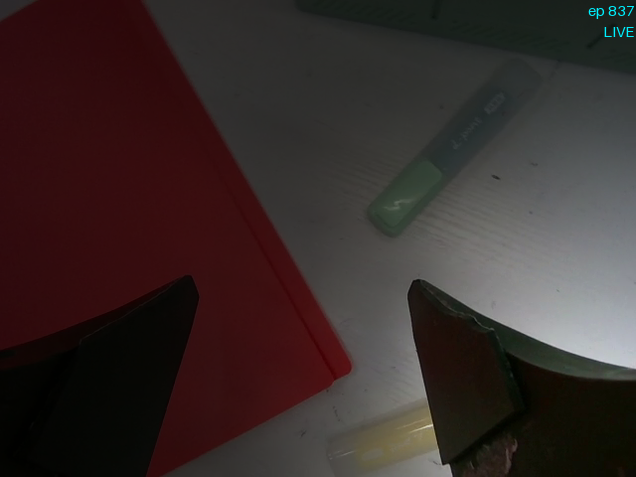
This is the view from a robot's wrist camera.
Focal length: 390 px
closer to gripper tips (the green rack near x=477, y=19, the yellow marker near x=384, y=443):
the yellow marker
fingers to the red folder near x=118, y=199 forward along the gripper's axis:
0.099m
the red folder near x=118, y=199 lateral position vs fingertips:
0.124m to the left
